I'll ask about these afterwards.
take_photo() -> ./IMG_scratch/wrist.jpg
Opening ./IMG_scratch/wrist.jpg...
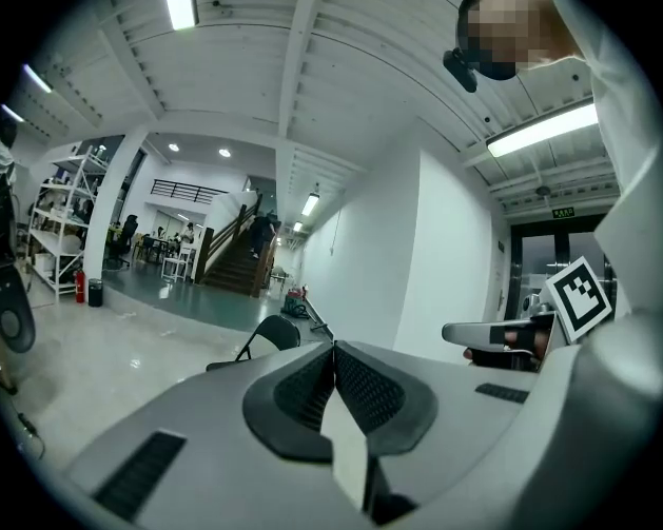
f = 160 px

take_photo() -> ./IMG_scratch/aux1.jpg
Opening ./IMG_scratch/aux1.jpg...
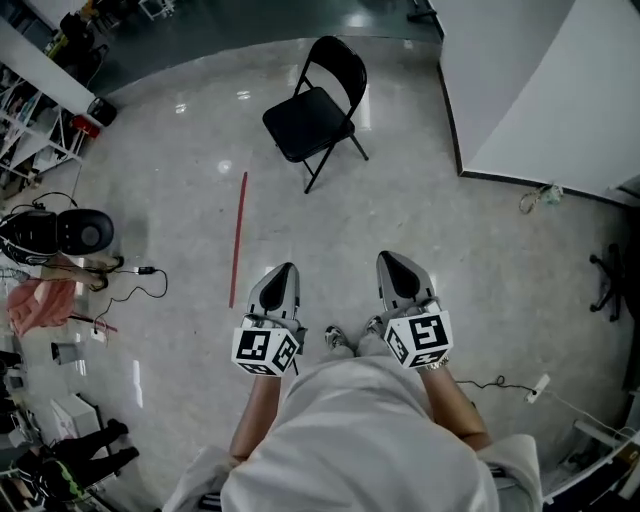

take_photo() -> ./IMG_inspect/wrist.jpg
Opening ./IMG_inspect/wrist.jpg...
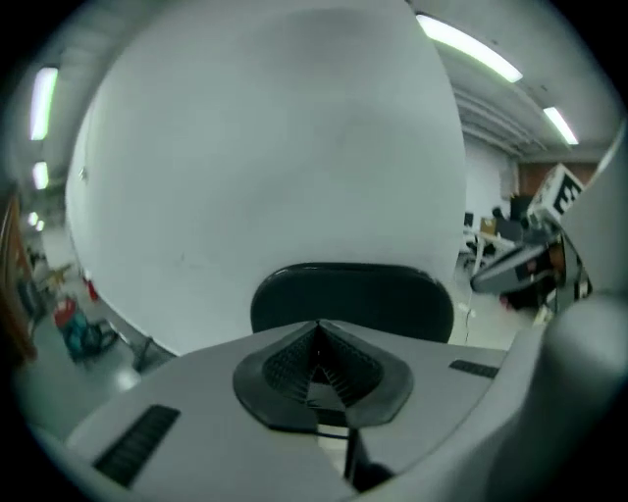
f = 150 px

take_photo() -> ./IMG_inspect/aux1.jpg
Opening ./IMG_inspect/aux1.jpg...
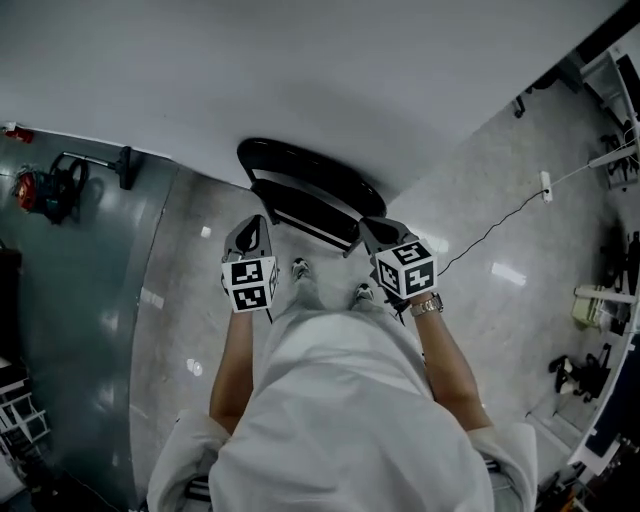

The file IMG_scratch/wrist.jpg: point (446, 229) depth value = 1.17 m
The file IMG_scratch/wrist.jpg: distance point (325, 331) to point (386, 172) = 2.30 m
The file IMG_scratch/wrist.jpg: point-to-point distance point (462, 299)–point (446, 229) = 0.69 m
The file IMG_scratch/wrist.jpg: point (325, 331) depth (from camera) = 2.30 m
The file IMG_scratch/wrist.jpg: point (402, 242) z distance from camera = 1.18 m
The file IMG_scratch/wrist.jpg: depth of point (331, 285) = 2.55 m
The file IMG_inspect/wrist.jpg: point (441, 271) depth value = 0.24 m
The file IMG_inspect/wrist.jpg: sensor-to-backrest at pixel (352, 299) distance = 0.25 m
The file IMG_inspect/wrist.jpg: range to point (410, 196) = 0.21 m
